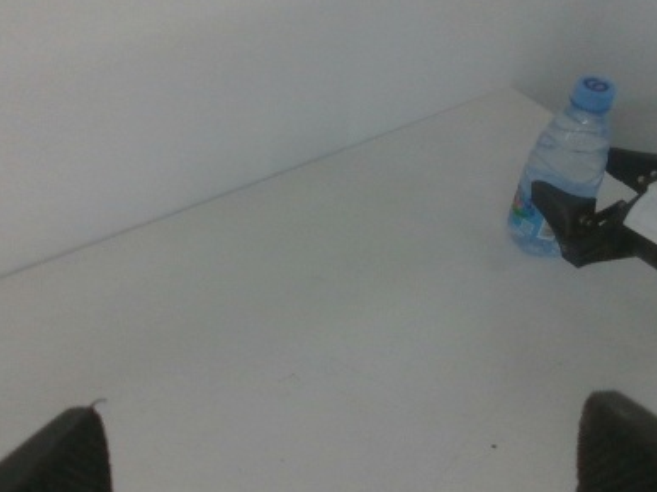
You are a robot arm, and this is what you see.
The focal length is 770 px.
From the look of it, point (257, 218) is 74cm from the camera.
From the look of it, point (360, 329) is 64cm from the camera.
From the look of it, point (355, 486) is 53cm from the camera.
From the look of it, point (447, 346) is 63cm from the camera.
From the look of it, point (586, 284) is 68cm from the camera.
From the look of it, point (252, 470) is 54cm from the camera.
The real-world distance between point (586, 284) and point (355, 486) is approximately 29cm.
